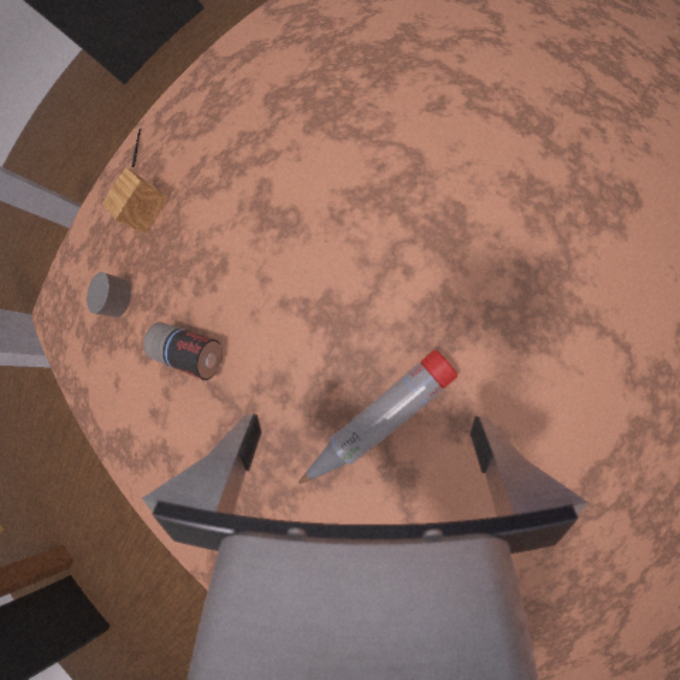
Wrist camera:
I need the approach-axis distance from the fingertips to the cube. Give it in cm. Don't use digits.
Thirteen centimetres
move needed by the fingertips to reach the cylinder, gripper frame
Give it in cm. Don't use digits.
Nineteen centimetres to the left, two centimetres up, ten centimetres forward
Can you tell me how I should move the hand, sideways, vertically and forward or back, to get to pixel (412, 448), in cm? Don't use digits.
Three centimetres to the right, five centimetres down, three centimetres forward
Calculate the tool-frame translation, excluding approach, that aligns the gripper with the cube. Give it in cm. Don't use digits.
Eighteen centimetres to the left, eight centimetres up
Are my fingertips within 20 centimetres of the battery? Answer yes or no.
Yes
